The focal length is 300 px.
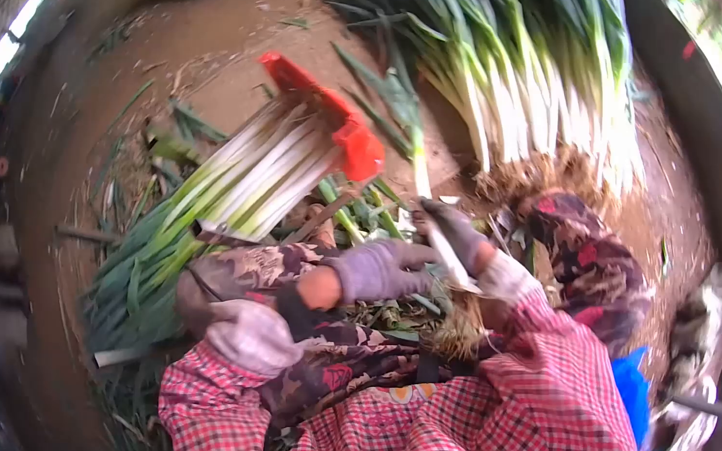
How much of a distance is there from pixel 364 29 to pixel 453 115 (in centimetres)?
45.8

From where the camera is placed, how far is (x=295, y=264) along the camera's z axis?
0.437 meters

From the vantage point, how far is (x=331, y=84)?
958mm

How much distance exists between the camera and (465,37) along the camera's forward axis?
2.188ft

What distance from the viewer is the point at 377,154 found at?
53.1 centimetres

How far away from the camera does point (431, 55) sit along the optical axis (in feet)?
2.514

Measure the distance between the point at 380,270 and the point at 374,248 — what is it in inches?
1.09

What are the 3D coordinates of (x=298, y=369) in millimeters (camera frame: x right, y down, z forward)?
(-87, 196, 368)

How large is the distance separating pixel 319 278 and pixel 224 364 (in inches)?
5.12

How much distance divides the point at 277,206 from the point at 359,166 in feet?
0.587

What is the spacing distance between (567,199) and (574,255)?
0.159 metres

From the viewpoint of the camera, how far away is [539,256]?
715 mm

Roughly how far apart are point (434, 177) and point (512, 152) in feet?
0.746

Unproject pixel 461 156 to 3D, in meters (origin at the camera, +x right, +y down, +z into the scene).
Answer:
(0.274, -0.189, 0.769)

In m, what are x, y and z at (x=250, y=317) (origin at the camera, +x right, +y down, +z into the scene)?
(-0.103, 0.085, 0.255)

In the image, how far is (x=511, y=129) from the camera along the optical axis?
0.684 metres

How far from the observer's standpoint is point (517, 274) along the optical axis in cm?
35.4

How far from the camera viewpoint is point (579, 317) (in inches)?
14.46
